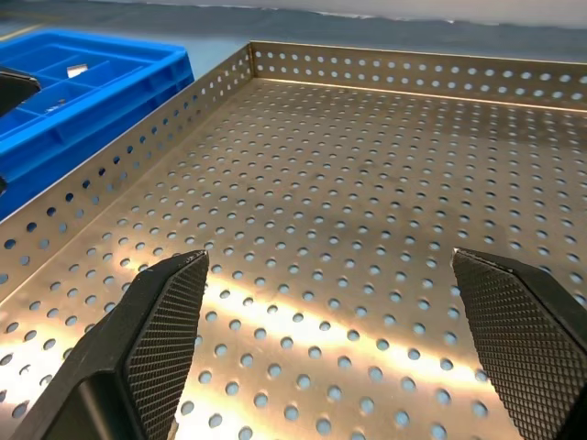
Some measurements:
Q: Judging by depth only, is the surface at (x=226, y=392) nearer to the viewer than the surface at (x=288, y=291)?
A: yes
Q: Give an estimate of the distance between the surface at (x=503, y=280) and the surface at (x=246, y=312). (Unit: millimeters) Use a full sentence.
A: The estimated distance from the surface at (x=246, y=312) to the surface at (x=503, y=280) is 155 millimeters.
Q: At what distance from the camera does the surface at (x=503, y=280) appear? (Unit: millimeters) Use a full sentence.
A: From where the picture was taken, the surface at (x=503, y=280) is about 80 millimeters away.
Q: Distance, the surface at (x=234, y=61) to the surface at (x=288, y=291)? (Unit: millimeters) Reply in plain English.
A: Straight-line distance, the surface at (x=234, y=61) to the surface at (x=288, y=291): 291 millimeters.
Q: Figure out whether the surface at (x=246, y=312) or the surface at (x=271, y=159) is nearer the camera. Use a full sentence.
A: Of the surface at (x=271, y=159) and the surface at (x=246, y=312), the shallower in depth is the surface at (x=246, y=312).
